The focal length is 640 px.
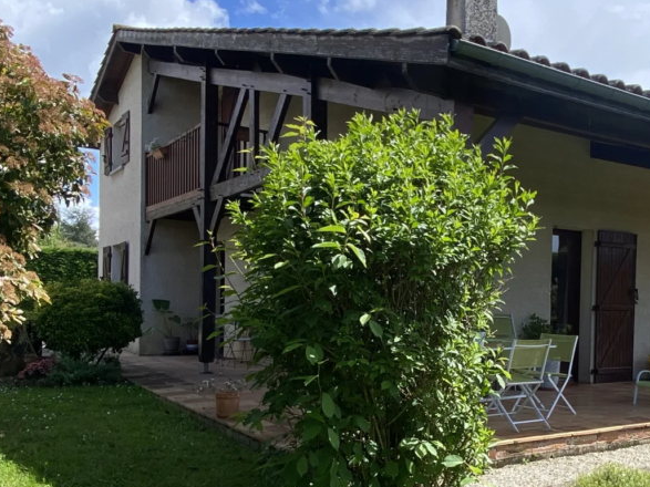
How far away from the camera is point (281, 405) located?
8.96 ft

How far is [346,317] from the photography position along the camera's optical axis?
2.61 metres

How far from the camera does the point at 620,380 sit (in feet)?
26.6

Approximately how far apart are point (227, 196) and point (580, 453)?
5.43 meters

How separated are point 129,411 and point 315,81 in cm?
368

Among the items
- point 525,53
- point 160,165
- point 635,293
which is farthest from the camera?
point 160,165

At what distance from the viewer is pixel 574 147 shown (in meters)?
7.97

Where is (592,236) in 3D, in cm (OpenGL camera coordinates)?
(352, 12, -801)

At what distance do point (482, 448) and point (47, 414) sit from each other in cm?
503

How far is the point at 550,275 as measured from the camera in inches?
310

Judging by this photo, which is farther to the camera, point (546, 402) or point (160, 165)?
point (160, 165)

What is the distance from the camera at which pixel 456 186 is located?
2.82 meters

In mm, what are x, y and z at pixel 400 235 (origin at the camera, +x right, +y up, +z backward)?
(314, 32, -2613)

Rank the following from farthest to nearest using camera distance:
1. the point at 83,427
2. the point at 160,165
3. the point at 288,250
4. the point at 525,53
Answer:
the point at 160,165
the point at 83,427
the point at 525,53
the point at 288,250

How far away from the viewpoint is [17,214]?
5.43m

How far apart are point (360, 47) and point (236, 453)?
3.16 meters

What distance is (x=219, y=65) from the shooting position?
9369mm

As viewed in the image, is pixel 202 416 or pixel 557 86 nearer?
pixel 557 86

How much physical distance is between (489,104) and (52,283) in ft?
23.7

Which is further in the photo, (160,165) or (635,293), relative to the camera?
(160,165)

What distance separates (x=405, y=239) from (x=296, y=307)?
0.54 m

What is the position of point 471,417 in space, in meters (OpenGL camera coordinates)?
(0.66, -0.79, -2.79)

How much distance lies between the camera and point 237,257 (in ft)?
9.94
